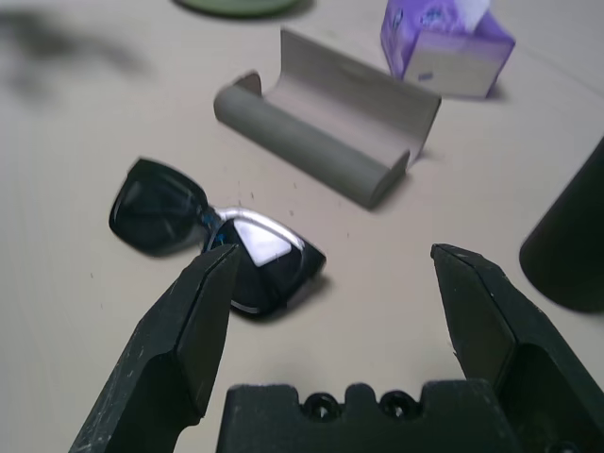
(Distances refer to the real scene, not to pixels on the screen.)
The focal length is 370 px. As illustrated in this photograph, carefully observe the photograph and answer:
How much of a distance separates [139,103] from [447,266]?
290mm

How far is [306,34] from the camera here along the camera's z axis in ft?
1.436

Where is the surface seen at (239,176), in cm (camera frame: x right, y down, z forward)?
(-4.0, -3.4, 26.8)

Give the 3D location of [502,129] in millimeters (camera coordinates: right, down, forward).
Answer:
(193, -87, 345)

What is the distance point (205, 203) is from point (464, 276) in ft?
0.525

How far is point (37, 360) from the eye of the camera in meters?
0.170

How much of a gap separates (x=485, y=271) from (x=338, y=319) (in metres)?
0.114

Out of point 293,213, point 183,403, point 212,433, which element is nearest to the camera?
point 183,403

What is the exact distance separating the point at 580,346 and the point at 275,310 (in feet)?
0.564

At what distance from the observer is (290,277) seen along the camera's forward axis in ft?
0.656

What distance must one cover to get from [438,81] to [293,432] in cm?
37.5

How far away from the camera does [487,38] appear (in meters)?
0.329

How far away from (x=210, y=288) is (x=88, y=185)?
190mm

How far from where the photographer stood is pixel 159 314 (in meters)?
0.086

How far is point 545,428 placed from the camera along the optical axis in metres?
0.071

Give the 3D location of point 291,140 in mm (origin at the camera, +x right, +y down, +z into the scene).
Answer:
(-3, -61, 274)

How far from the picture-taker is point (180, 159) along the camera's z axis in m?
0.272

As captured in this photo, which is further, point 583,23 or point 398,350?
point 583,23

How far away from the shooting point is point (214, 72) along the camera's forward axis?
359 millimetres

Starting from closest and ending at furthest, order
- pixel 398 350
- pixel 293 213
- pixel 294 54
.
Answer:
pixel 398 350 < pixel 293 213 < pixel 294 54

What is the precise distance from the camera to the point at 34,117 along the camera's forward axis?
11.19 inches

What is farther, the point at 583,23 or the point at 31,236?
the point at 583,23
